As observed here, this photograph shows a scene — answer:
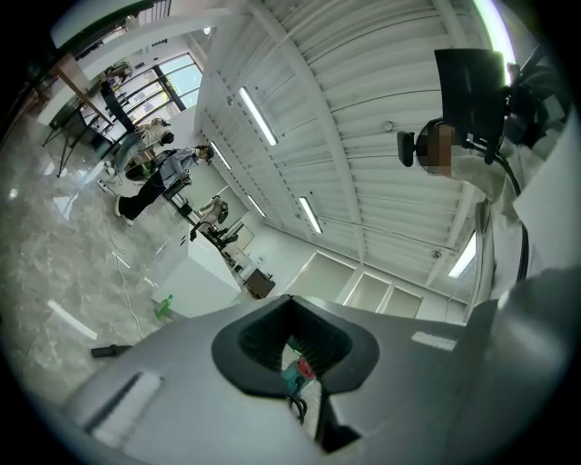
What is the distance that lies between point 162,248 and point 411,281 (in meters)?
4.90

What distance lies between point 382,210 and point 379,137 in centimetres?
118.9

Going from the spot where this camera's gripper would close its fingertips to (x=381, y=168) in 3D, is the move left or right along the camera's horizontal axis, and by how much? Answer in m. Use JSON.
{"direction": "right", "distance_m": 1.240}

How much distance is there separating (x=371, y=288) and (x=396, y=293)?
62.0 cm

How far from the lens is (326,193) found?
2.76 m

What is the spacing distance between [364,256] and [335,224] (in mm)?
1158

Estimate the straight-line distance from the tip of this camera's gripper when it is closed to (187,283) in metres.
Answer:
1.31

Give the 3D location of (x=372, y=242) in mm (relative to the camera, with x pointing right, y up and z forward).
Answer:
(1867, -261, 2826)

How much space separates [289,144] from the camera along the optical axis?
2384mm

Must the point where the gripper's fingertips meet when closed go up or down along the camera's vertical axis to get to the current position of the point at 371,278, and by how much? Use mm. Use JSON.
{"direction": "down", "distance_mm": 1170}

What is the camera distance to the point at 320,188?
2764 mm

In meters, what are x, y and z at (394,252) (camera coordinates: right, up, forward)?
(2.234, -0.462, 2.509)

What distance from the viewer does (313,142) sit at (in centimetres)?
200.4

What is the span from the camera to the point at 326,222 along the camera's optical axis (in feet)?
11.64

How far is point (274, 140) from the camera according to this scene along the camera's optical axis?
204.2cm

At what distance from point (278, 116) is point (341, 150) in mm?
1309

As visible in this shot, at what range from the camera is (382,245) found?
264.3 cm

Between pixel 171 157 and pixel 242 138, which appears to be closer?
pixel 171 157

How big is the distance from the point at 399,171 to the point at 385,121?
652mm

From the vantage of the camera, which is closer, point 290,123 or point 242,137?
point 290,123

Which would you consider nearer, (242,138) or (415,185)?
(415,185)

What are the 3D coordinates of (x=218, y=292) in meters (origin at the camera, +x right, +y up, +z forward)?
(-0.702, -0.604, 1.192)

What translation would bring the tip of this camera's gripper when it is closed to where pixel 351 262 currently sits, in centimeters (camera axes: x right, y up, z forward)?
(177.9, -83.4, 361.7)

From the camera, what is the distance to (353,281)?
3.32 meters

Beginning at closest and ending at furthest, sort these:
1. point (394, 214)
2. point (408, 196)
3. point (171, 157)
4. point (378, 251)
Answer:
1. point (171, 157)
2. point (408, 196)
3. point (394, 214)
4. point (378, 251)

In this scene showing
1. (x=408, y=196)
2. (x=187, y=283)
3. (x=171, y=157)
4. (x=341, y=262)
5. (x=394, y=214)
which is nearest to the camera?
(x=187, y=283)

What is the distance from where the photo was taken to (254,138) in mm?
2651
